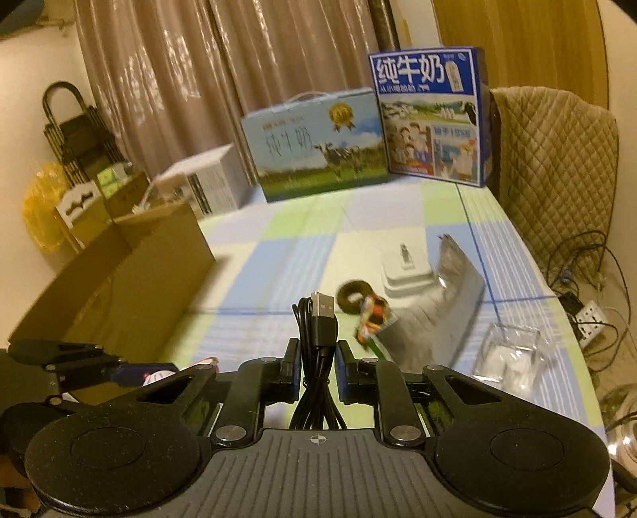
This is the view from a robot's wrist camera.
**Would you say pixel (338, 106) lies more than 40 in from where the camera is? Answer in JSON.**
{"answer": false}

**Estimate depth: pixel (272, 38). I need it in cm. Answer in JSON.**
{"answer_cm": 110.8}

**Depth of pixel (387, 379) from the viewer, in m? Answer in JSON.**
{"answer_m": 0.082}

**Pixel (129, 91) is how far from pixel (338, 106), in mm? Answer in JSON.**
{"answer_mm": 1677}

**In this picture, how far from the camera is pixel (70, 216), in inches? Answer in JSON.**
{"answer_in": 44.3}

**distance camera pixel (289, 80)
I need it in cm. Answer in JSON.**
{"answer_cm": 126.9}

